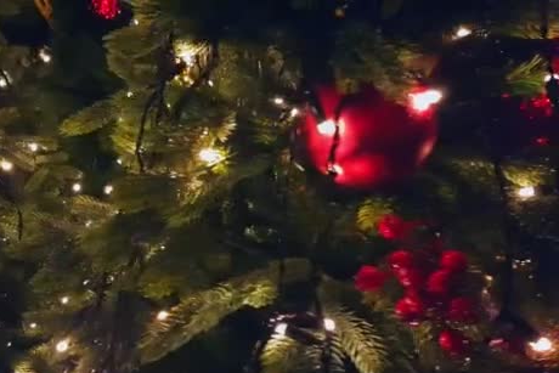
Tell me the distance from the viewpoint to the cluster of red ornaments at 424,283. No need to be exact. Use a full sentence.

In camera coordinates, the cluster of red ornaments at 424,283 has a depth of 0.95 m.

what depth is the surface at 329,320 at
No need to be exact. Use a full sentence.

The surface at 329,320 appears at a camera distance of 0.97 m.

What is the depth value of the red christmas bauble at 370,137? No need to be exact. Use a full sentence.

The distance from the camera to the red christmas bauble at 370,137 is 0.96 m.

i need the depth for the surface at 240,131
No need to be exact. Use a full sentence.

The range from the camera to the surface at 240,131 is 1.03 m.

